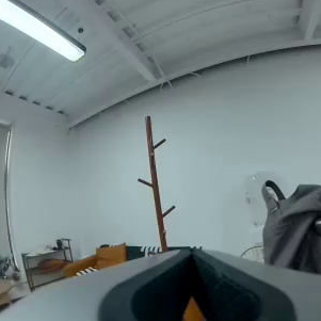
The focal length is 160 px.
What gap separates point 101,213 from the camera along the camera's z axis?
2308 mm

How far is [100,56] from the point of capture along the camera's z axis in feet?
5.59

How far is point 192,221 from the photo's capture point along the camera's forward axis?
5.343 ft

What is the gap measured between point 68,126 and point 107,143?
1036 millimetres

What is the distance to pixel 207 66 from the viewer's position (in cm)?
175.5

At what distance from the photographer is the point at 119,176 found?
2.25 meters

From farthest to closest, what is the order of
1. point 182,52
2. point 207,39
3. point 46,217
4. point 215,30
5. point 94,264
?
point 46,217
point 94,264
point 182,52
point 207,39
point 215,30

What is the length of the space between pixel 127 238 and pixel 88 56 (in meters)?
2.28

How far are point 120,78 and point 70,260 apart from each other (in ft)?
8.96

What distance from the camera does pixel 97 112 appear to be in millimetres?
2559

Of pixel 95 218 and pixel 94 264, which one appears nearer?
pixel 94 264

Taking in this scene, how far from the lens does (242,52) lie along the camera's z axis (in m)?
1.51

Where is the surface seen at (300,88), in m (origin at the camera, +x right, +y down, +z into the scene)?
(1.446, -0.813, 1.257)

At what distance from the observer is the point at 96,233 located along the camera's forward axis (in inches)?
90.83

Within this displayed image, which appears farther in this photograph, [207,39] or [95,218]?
[95,218]

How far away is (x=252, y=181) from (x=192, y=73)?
1.54 m

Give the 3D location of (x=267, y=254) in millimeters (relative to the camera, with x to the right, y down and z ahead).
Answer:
(153, 139, 180)
